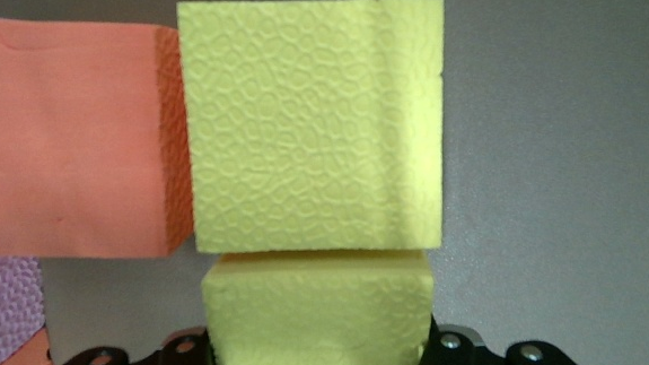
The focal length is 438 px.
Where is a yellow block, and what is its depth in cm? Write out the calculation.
Pixel: (316, 324)
Endpoints: (209, 329), (428, 329)
Apparent span = 428 - 209 = 219 px
Actual span ≈ 5.5 cm
Depth = focal length × actual span / apparent span = 438 × 5.5 / 219 = 11.0 cm
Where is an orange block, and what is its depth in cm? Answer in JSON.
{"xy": [79, 139], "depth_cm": 10.4}
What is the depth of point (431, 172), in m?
0.104
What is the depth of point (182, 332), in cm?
11.9
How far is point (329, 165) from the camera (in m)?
0.103
